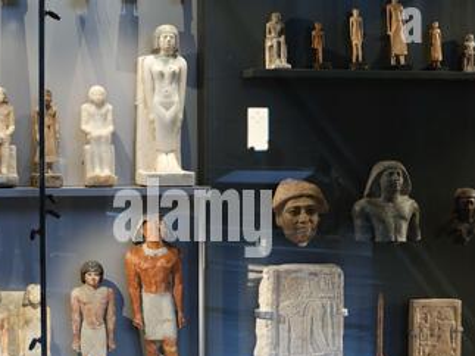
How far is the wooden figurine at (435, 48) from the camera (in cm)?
459.0
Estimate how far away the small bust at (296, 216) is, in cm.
454.3
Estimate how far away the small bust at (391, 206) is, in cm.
467.2
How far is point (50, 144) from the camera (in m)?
4.555
